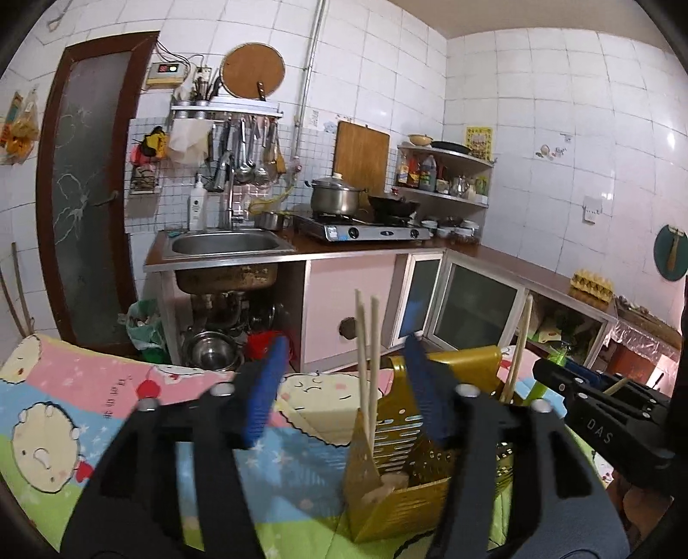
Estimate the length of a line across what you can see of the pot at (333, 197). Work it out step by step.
True size ~ 22.5 cm
Opposite edges: (312, 192), (359, 195)
Size in pixels = sqrt((359 - 312)**2 + (195 - 192)**2) = 47 px
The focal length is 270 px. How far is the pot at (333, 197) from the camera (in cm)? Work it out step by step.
Depth = focal length * true size / size in pixels = 270 * 22.5 / 47 = 129.3 cm
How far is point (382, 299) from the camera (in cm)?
143.9
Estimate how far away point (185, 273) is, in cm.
86.0
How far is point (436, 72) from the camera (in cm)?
174.9
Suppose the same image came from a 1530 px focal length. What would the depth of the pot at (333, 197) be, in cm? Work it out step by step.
Depth = focal length * true size / size in pixels = 1530 * 22.5 / 47 = 732.4 cm
